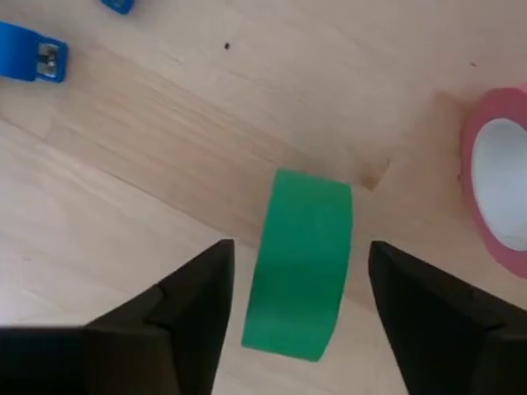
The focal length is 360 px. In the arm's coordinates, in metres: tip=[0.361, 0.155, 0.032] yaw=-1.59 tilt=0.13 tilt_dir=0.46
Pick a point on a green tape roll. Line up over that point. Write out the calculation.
Green tape roll: pixel (300, 263)
Where the gripper would land: (307, 257)
Gap right in the picture ≈ -0.002 m
Gap up in the picture ≈ 0.005 m
Picture right, in the arm's axes = (cos(yaw), sin(yaw)) = (cos(-1.59), sin(-1.59)) = (-0.019, -1.000)
Picture up, in the arm's axes = (-sin(yaw), cos(yaw)) = (1.000, -0.019)
Move = gap right * picture right + gap up * picture up = -0.002 * (-0.019, -1.000) + 0.005 * (1.000, -0.019) = (0.005, 0.002) m
Goal = tip + move = (0.361, 0.155) + (0.005, 0.002) = (0.366, 0.157) m
Distance to move = sqrt(0.005^2 + 0.002^2) = 0.005 m
Lined up before moving (within 0.02 m)? 0.005 < 0.02, so yes
